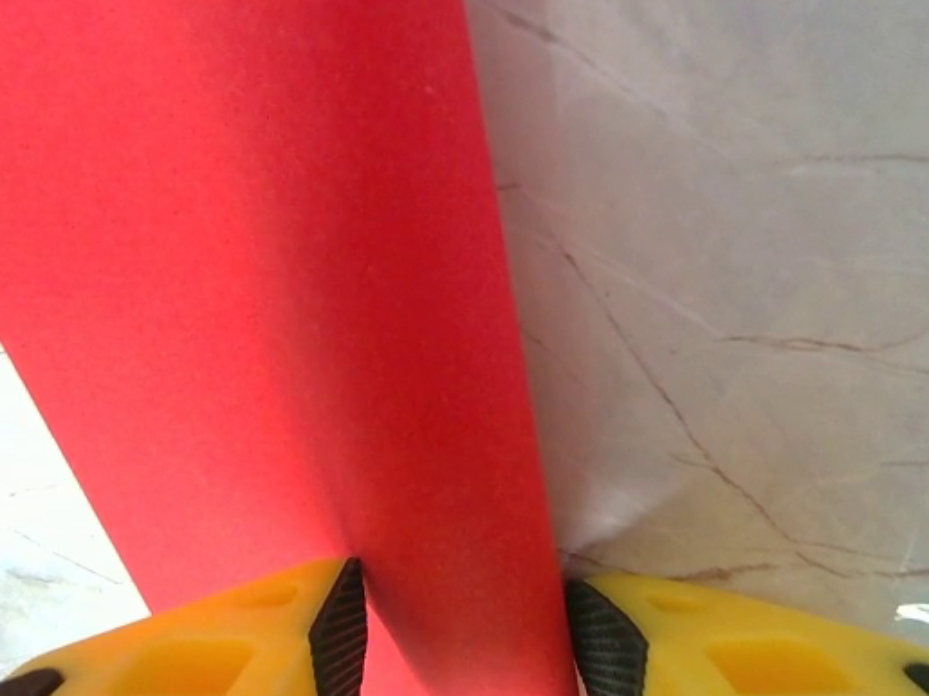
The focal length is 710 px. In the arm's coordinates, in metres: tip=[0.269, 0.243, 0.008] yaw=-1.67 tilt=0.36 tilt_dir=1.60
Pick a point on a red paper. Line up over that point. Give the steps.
Red paper: at (260, 251)
Going straight down, the gripper lands at: (479, 592)
Gap right in the picture: about -0.025 m
Gap up in the picture: about 0.046 m
Picture right, in the arm's axes = (cos(yaw), sin(yaw)) = (cos(-1.67), sin(-1.67)) = (-0.099, -0.995)
Picture up, in the arm's axes = (-sin(yaw), cos(yaw)) = (0.995, -0.099)
Move = gap right * picture right + gap up * picture up = -0.025 * (-0.099, -0.995) + 0.046 * (0.995, -0.099) = (0.048, 0.020) m
Goal = tip + move = (0.269, 0.243) + (0.048, 0.020) = (0.317, 0.263) m
Distance to move = sqrt(0.048^2 + 0.020^2) = 0.052 m
Lined up to begin with (within 0.02 m)? 0.052 >= 0.02, so no
